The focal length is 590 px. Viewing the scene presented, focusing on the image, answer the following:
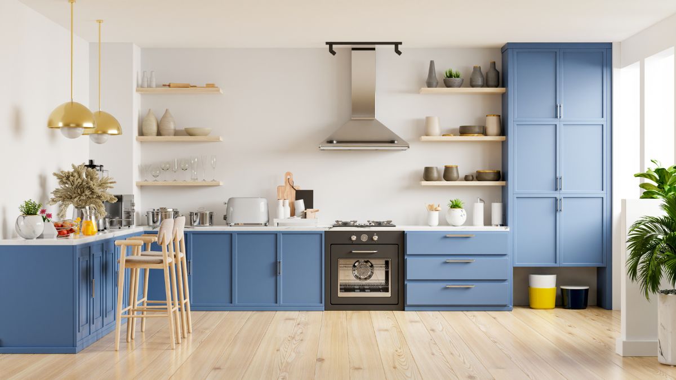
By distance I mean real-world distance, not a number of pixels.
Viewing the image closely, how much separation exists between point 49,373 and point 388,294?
119 inches

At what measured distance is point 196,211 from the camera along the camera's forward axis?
19.3ft

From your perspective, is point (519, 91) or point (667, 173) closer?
point (667, 173)

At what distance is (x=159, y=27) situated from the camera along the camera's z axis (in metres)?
5.25

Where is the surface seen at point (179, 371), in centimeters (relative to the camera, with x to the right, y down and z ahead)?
(-97, 112, 365)

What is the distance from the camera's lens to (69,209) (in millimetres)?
5242

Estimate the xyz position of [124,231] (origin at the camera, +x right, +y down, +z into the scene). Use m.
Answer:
(-1.81, 0.35, 5.03)

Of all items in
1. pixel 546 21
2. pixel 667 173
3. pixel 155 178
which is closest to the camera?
pixel 667 173

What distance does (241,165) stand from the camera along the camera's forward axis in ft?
20.0

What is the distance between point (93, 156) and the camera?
18.9ft

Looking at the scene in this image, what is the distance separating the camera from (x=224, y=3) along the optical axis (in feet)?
14.9

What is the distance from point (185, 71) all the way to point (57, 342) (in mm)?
3007

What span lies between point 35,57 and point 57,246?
1.64 metres

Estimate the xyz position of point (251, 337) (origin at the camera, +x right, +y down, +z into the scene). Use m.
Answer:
(-0.67, 1.14, 4.59)

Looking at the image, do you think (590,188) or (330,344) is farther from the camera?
(590,188)

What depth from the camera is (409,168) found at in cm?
612

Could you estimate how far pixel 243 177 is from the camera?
610cm

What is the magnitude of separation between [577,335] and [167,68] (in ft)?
14.9

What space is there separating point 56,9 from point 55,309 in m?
2.33

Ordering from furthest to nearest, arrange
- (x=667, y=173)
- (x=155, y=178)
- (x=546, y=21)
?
(x=155, y=178) > (x=546, y=21) > (x=667, y=173)

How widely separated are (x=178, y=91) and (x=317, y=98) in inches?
54.6

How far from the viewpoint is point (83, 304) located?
4.27m

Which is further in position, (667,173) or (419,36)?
(419,36)
